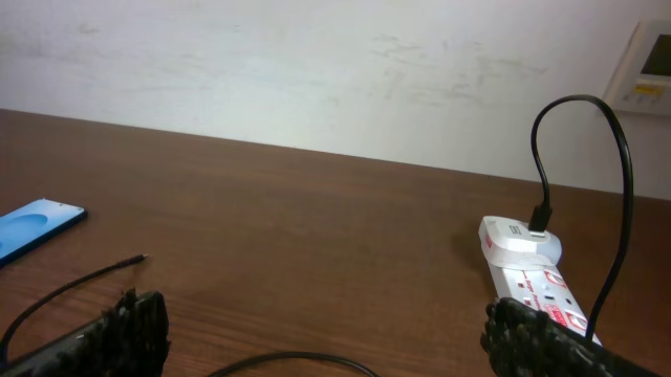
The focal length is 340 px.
**How far left/right must the TCP travel to sit in line with the phone at (28, 225)?**
left: 337 millimeters

**Along the approach axis, how far is the phone at (28, 225) ahead of the jaws?**
247 millimeters

